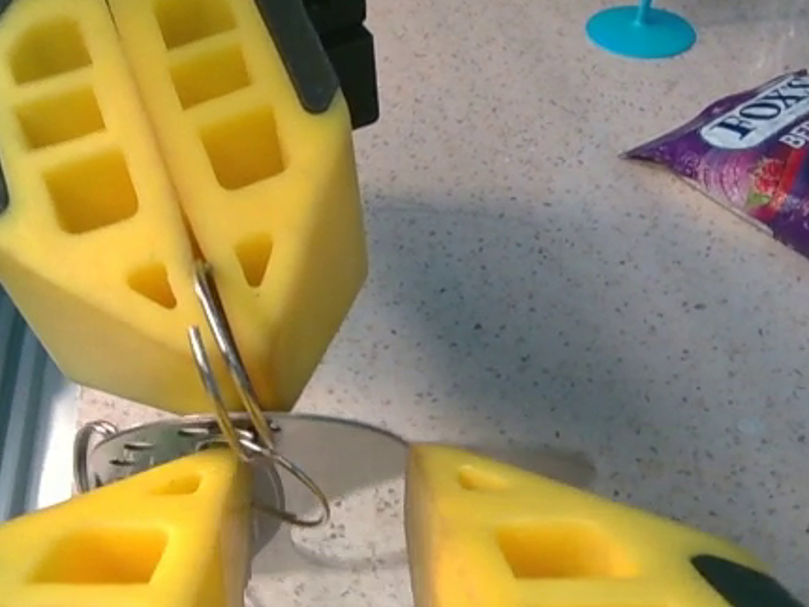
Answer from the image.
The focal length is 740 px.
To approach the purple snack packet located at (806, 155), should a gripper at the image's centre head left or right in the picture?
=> Right
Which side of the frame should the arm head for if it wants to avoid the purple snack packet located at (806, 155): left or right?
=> Left
